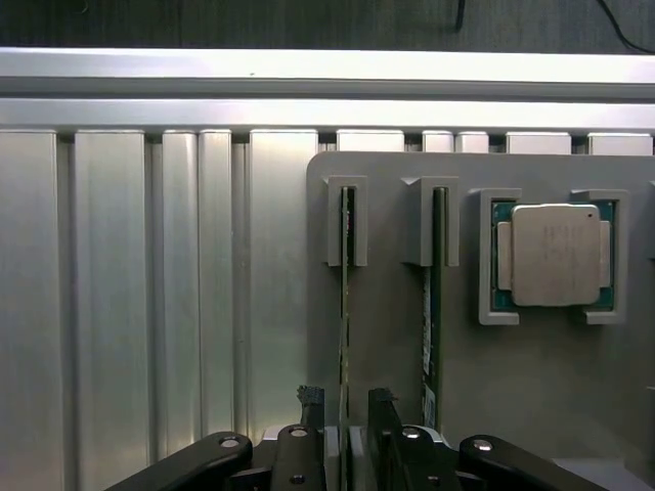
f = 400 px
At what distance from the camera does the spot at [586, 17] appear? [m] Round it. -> Approximately 1.05 m.
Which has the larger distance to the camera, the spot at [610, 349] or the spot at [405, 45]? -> Farther: the spot at [405, 45]
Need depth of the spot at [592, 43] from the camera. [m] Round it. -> Its depth is about 1.05 m.
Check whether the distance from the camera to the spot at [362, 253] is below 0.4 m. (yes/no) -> Yes
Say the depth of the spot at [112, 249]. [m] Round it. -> Close to 0.18 m.
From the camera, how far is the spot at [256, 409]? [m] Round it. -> Around 0.19 m.
